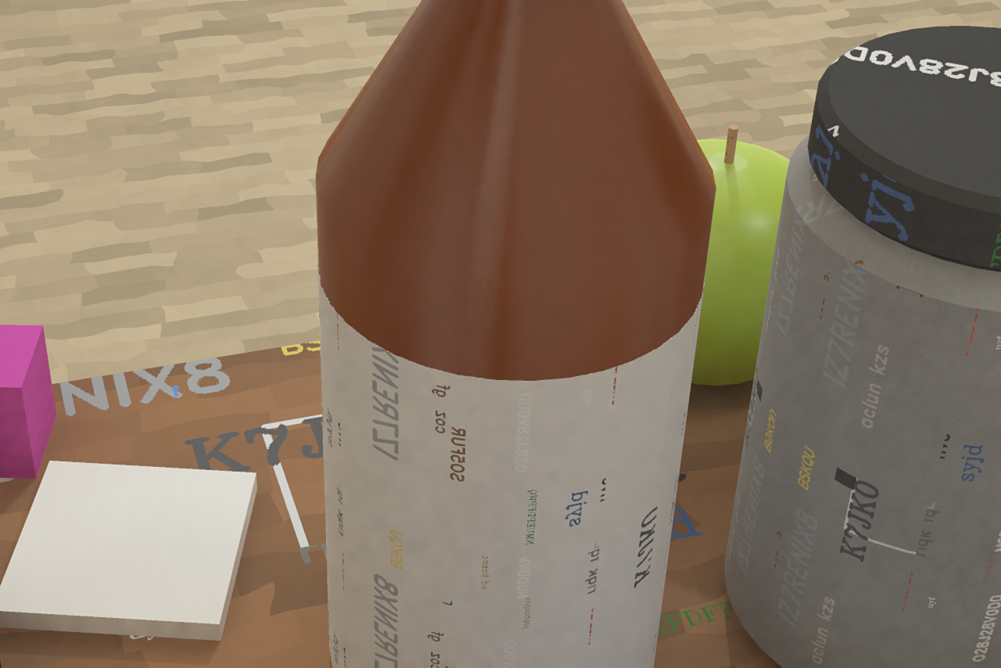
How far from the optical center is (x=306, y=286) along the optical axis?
192.9cm

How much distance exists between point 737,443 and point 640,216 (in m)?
0.182

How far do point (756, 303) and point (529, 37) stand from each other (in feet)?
0.581

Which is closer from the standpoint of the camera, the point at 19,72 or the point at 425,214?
the point at 425,214

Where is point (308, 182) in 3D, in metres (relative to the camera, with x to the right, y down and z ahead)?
(-0.236, -0.186, 2.108)

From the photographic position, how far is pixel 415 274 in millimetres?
273

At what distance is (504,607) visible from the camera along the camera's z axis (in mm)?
312

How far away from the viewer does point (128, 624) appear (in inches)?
15.03

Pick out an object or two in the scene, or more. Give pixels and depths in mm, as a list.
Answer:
- tile (129, 551): 398 mm

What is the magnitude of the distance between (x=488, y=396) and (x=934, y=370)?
8.7cm

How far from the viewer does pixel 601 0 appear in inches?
10.65

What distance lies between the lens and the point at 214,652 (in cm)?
38.1

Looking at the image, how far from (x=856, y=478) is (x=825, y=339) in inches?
1.17

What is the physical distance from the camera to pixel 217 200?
6.781 ft

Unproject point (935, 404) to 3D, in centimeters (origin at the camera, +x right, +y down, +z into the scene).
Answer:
(8.1, 1.3, 31.8)

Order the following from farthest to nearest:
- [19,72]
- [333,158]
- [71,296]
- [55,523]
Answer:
[19,72], [71,296], [55,523], [333,158]

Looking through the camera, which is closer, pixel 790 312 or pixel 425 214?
pixel 425 214

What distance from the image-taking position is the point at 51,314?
1.868m
